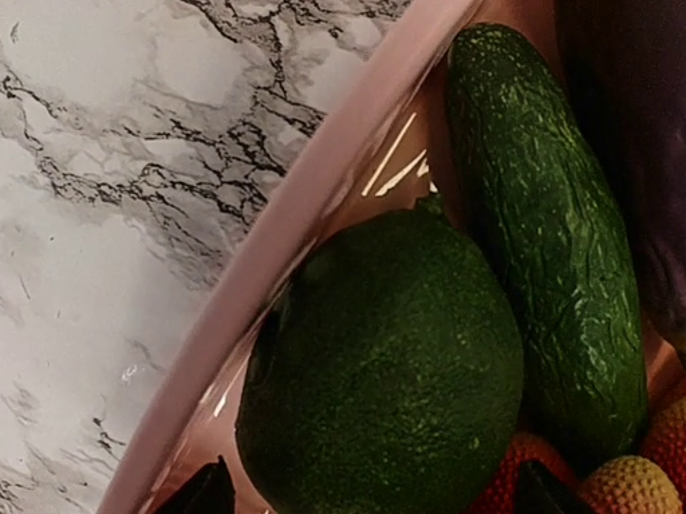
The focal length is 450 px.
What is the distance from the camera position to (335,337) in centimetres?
8.6

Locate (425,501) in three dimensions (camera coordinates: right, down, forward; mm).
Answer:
(17, 52, 85)

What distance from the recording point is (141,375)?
0.143 m

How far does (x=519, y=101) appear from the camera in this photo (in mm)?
95

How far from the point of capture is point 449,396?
0.273 ft

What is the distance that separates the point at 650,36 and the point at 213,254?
132mm

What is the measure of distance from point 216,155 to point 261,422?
81mm

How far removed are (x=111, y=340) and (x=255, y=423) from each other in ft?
0.257

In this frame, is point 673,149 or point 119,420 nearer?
point 673,149

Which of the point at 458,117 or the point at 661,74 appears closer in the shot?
the point at 661,74

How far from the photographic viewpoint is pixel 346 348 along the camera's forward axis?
85 millimetres

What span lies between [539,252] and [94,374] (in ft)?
0.487

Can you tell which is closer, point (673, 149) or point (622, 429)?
point (673, 149)

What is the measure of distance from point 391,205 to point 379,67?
4.2 cm

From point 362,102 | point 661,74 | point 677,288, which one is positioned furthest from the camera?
point 362,102

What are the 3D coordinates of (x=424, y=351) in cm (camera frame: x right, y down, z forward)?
(1.5, 1.8, 8.3)

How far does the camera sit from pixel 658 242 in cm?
9.6

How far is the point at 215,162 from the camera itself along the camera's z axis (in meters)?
0.132

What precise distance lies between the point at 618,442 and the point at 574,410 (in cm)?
2.1

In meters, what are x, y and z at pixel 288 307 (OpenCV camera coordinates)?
(-0.012, 0.011, 0.096)

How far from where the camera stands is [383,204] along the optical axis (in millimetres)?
134

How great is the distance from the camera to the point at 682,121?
0.077 m

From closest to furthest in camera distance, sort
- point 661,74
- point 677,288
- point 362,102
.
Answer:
1. point 661,74
2. point 677,288
3. point 362,102
